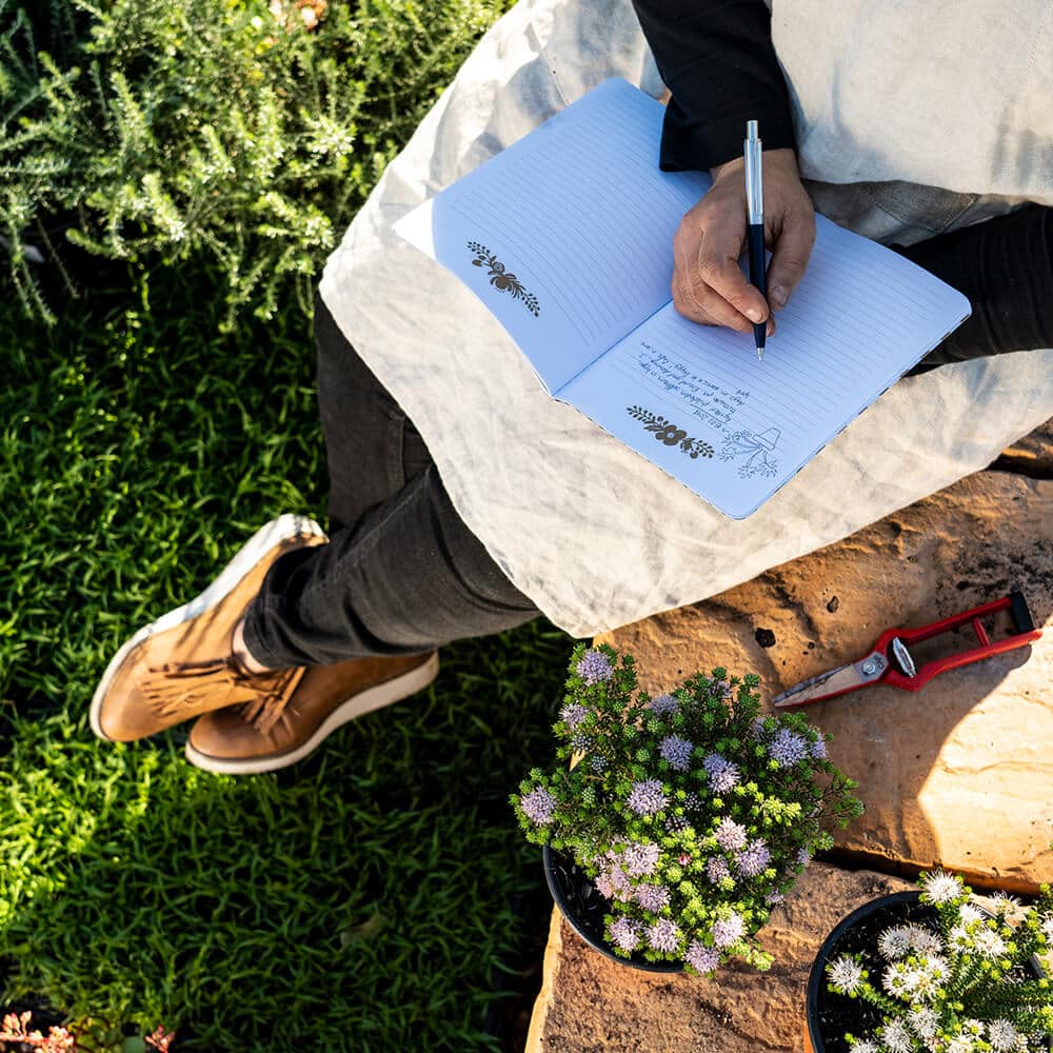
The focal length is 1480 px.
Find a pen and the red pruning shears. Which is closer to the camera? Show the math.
Pen: at (755, 224), depth: about 86.3 cm
Red pruning shears: at (900, 657), depth: about 108.1 cm
Compare the depths: 86.3 < 108.1
Answer: pen
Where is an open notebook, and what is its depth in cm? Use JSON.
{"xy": [627, 323], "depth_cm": 89.6}
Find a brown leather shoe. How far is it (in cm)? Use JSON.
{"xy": [302, 714], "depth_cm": 132.6}
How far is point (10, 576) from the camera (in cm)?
145.7
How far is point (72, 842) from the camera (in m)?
1.399
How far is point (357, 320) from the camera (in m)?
1.013
